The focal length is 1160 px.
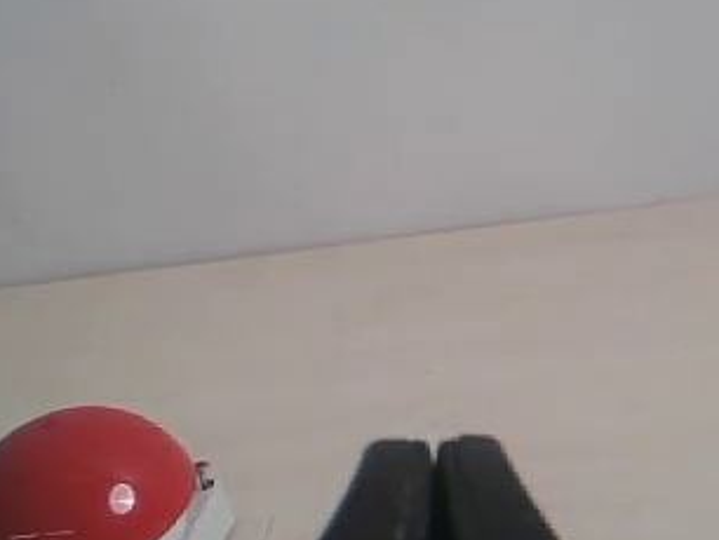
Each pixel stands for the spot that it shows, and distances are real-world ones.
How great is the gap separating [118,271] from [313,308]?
0.16 metres

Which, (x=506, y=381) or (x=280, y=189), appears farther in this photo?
(x=280, y=189)

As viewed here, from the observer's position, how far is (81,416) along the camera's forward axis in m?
0.45

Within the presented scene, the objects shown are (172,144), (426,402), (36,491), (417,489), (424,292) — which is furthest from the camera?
(172,144)

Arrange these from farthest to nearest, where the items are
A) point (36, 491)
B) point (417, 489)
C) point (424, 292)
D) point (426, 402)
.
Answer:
1. point (424, 292)
2. point (426, 402)
3. point (36, 491)
4. point (417, 489)

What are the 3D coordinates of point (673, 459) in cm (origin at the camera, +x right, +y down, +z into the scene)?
(12.6, 7.6, 46.4)

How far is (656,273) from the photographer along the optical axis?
605 millimetres

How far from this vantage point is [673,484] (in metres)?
0.45

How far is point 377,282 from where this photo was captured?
657 mm

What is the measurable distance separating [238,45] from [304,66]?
0.04m

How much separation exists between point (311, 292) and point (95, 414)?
22.3 centimetres

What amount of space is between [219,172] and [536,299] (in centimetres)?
21.4

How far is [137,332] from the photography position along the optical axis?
662 mm

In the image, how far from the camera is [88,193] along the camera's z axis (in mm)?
716

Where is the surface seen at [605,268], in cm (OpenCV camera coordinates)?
(13.2, -0.1, 61.9)

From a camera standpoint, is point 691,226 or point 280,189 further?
point 280,189

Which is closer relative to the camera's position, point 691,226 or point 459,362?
point 459,362

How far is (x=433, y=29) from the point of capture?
639 mm

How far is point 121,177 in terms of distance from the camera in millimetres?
708

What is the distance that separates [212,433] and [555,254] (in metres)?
0.22

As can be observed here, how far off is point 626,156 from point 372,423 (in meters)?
0.24

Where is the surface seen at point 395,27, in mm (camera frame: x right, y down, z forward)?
(20, -136, 640)

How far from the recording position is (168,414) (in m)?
0.58
